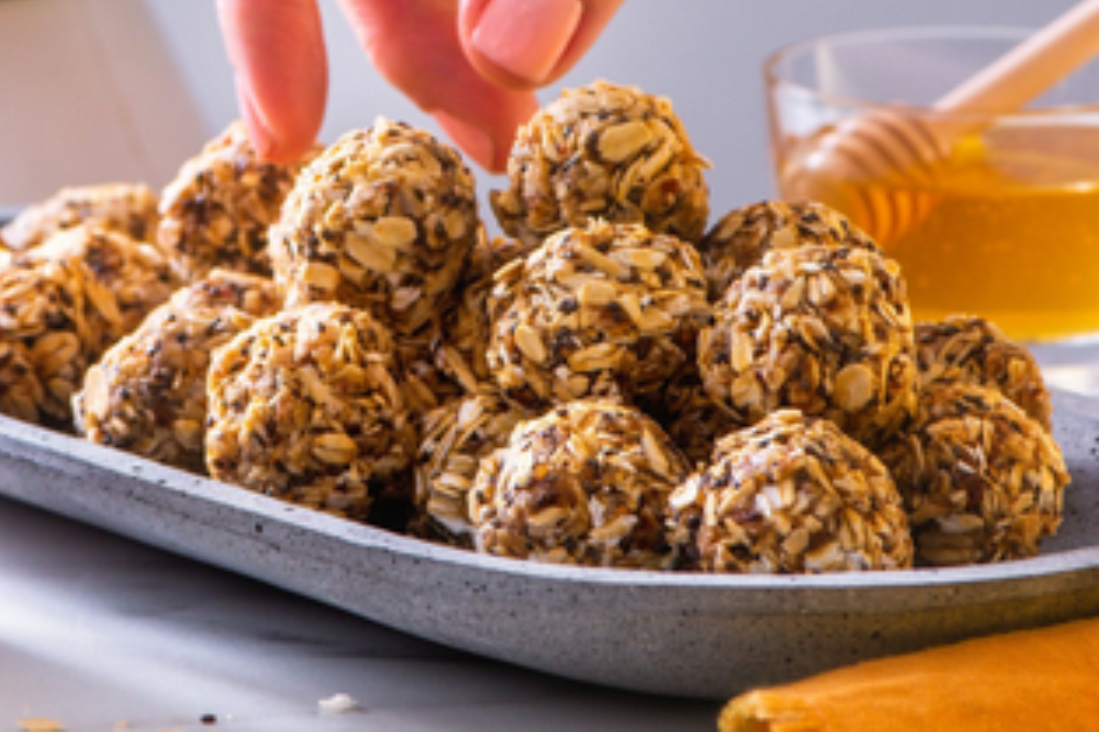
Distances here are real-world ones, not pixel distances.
Distance from the point at (x=551, y=362) to the point at (x=754, y=523)? Roughly is fine.

4 centimetres

So how far is the energy ball near (x=789, y=506) from the point at (x=519, y=341)? Roughly is fine.

5 centimetres

How far back from the lens is the energy ball near (x=789, y=506)? Roughly is fine.

42 centimetres

Would the point at (x=754, y=523) be more than 100 centimetres from the camera in this shot? Answer yes or no.

No

Is the point at (x=551, y=362) less than 30 centimetres out from the lens? Answer yes or no.

No

